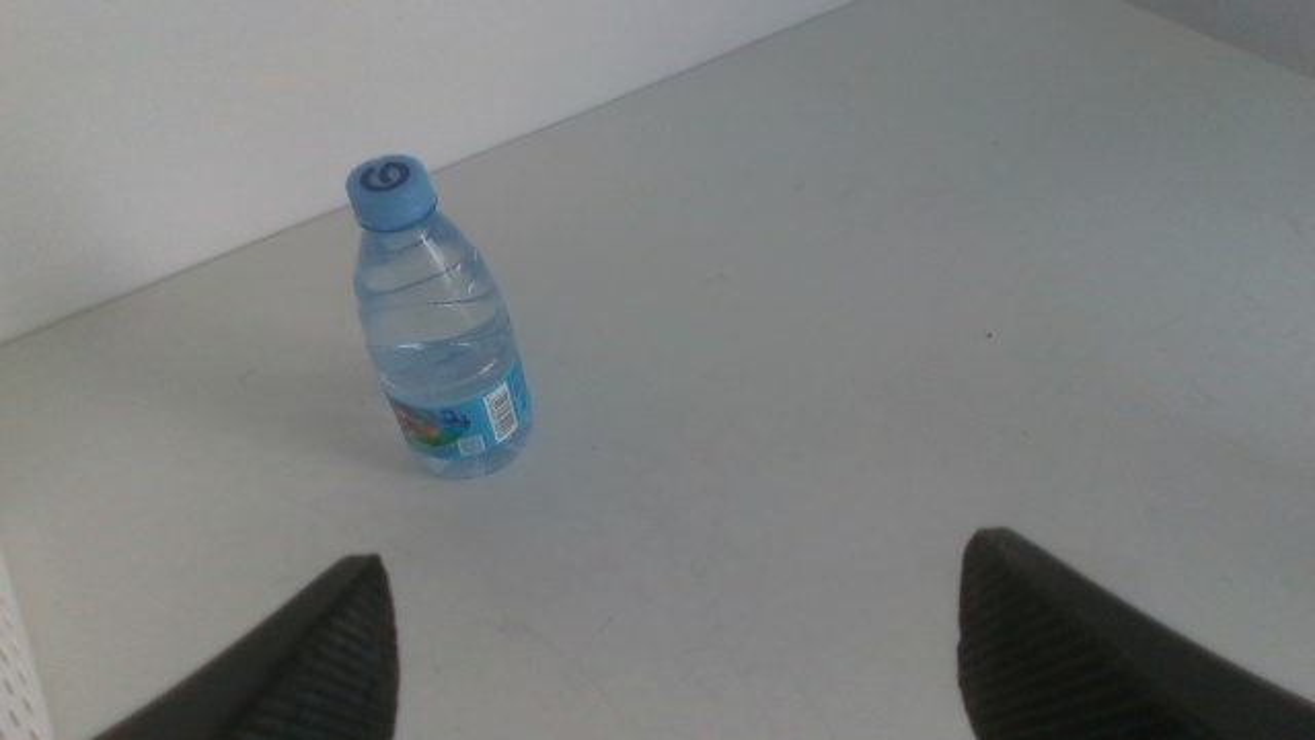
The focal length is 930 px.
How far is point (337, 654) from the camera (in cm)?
9.7
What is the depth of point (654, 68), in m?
0.705
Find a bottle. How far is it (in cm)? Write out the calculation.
Location: (436, 321)
Edge pixels: (366, 338), (498, 293)
Size in pixels = √((498 - 366)² + (338 - 293)²) = 139 px
True size ≈ 6.0 cm
Distance = focal length × true size / size in pixels = 930 × 6.0 / 139 = 40.1 cm
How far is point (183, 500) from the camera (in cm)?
47.7
